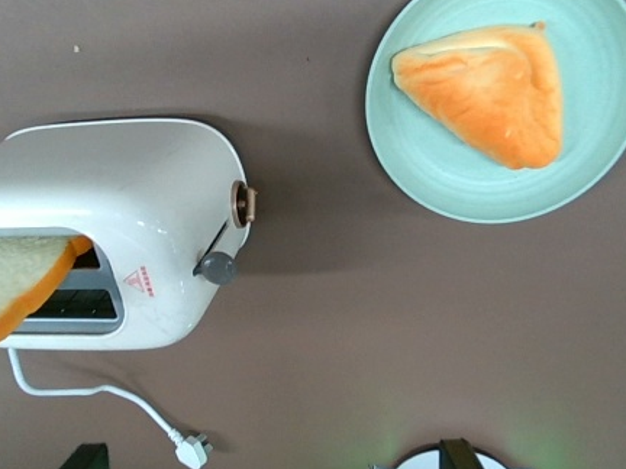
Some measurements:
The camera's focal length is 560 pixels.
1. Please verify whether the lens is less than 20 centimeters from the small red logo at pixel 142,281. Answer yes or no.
No.
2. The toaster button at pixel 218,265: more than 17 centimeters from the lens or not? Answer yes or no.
Yes.
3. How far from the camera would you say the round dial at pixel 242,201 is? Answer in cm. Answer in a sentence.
In this image, the depth of the round dial at pixel 242,201 is roughly 46.3 centimeters.
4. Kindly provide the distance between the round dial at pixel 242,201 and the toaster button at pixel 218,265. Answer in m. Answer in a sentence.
The 3D distance between the round dial at pixel 242,201 and the toaster button at pixel 218,265 comes to 0.101 meters.
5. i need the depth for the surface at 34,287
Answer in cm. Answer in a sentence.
The distance from the camera to the surface at 34,287 is 35.0 centimeters.
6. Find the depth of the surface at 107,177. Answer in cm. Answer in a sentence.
From the viewpoint of this photo, the surface at 107,177 is 36.8 centimeters away.
